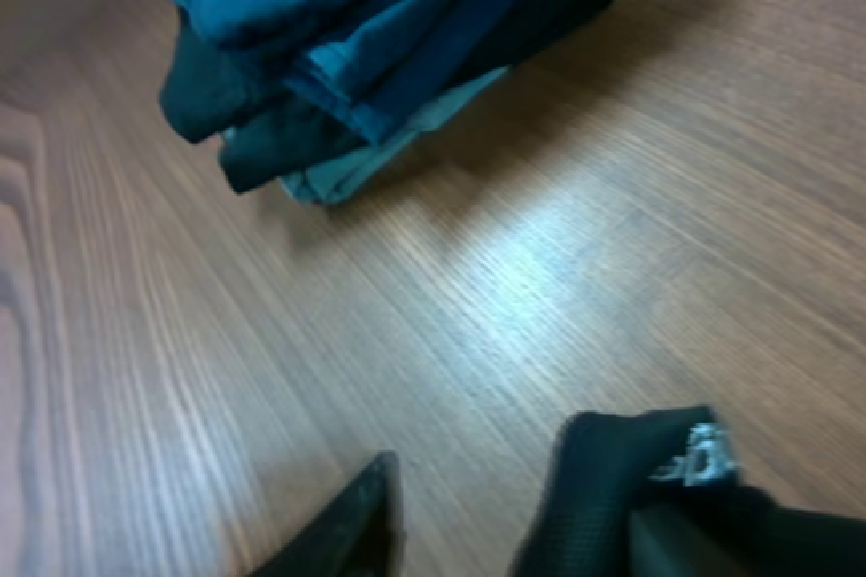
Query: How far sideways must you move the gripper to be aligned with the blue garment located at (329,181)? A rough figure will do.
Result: 0.10 meters to the left
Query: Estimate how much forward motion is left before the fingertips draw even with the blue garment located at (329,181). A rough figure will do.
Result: 0.22 meters
